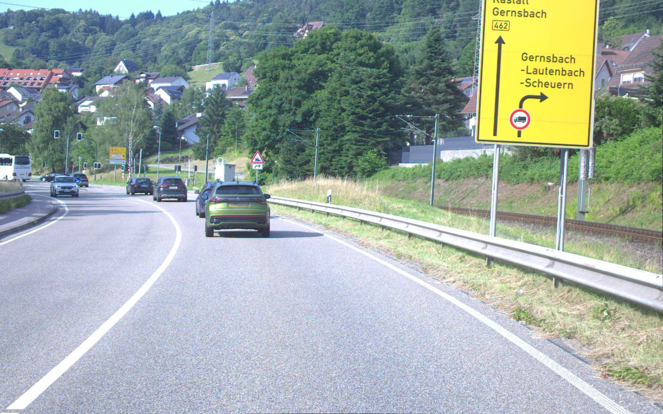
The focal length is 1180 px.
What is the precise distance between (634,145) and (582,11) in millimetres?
58350

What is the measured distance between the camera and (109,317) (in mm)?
13253

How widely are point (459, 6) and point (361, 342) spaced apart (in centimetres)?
1077

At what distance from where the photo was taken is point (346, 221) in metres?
36.4

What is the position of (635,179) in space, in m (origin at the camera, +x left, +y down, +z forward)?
(-18.33, -1.36, 70.85)

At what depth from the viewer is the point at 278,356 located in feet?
34.2

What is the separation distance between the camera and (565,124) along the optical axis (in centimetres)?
2039

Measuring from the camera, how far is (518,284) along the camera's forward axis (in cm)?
1539

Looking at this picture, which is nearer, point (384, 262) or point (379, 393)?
point (379, 393)

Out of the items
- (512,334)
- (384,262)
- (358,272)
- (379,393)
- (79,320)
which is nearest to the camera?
(379,393)

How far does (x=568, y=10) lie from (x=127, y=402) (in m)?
14.1

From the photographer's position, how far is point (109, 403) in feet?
27.0

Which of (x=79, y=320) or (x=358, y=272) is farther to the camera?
(x=358, y=272)

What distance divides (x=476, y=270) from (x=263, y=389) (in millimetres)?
9571

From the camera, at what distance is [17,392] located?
8635 mm

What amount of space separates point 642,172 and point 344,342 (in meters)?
61.1

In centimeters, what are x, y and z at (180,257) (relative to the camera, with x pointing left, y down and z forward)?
(287, 105, 2287)

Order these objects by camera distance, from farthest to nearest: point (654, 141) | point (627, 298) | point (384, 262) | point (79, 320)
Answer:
point (654, 141)
point (384, 262)
point (79, 320)
point (627, 298)

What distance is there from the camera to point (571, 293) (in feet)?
44.2

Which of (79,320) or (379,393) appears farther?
(79,320)

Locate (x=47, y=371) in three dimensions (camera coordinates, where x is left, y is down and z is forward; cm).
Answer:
(228, 135, 956)

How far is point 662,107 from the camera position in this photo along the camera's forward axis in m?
78.7

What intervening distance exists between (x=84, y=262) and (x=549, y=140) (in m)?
8.64
